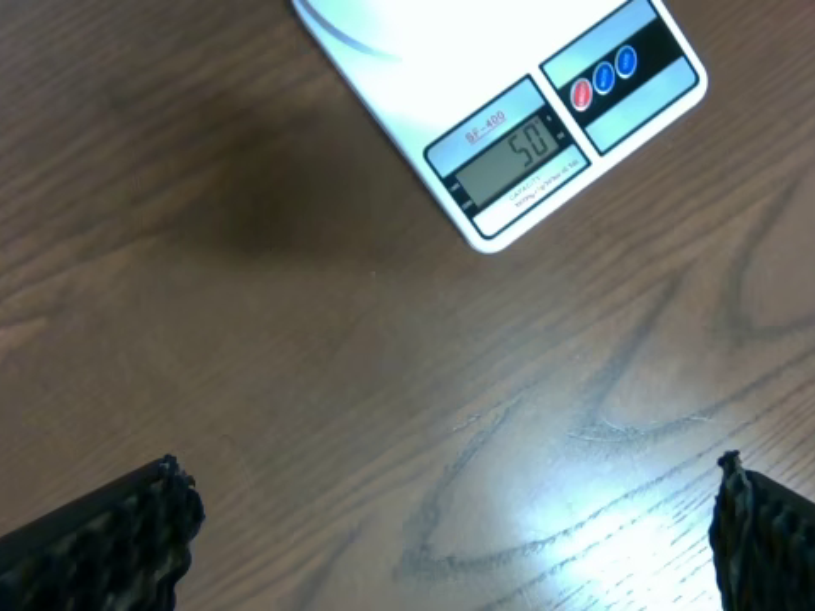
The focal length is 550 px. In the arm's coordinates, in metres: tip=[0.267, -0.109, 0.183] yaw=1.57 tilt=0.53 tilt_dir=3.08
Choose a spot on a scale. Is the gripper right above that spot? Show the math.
Scale: pixel (518, 90)
Where the gripper would land: (444, 400)
Offset right in the picture: about 0.035 m
Offset up in the picture: about 0.153 m
Picture right, in the arm's axes = (cos(yaw), sin(yaw)) = (cos(1.57), sin(1.57)) = (0.001, 1.000)
Picture up, in the arm's axes = (-sin(yaw), cos(yaw)) = (-1.000, 0.001)
Move = offset right * picture right + offset up * picture up = 0.035 * (0.001, 1.000) + 0.153 * (-1.000, 0.001) = (-0.153, 0.035) m
Goal = tip + move = (0.267, -0.109) + (-0.153, 0.035) = (0.114, -0.074) m
Length of the move = sqrt((-0.153)^2 + 0.035^2) = 0.157 m
Lined up (within 0.02 m)? 0.157 >= 0.02, so no
